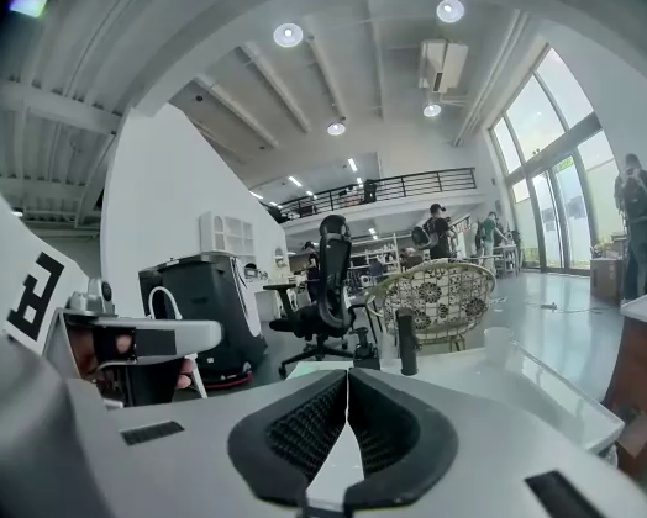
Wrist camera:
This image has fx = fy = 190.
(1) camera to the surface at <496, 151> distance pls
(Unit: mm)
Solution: It's 3421 mm away.
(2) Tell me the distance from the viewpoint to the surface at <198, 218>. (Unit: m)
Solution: It's about 2.604 m away.
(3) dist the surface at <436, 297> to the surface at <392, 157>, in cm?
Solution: They're about 605.4 cm apart.
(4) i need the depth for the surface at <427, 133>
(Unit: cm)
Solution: I'd say 470.3 cm.
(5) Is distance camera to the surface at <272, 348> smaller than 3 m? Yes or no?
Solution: yes
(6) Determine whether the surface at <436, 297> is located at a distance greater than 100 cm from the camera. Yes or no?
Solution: no
